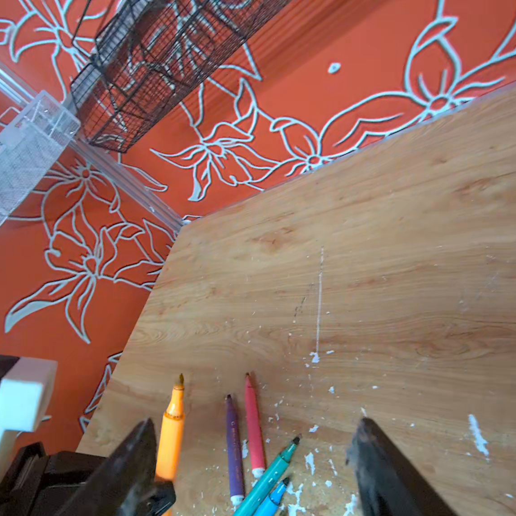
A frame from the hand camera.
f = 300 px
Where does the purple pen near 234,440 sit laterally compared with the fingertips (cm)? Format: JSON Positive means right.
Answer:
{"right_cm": -2.4}
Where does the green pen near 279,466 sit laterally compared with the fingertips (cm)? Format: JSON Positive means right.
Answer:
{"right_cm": 2.9}
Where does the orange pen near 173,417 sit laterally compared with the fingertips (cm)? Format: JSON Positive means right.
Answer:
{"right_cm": -5.3}
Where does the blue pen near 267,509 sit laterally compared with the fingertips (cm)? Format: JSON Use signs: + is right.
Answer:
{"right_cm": 1.4}
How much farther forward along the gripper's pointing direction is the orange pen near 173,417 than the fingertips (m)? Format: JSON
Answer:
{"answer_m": 0.077}
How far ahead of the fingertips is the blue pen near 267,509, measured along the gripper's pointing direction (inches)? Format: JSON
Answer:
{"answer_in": 4.4}
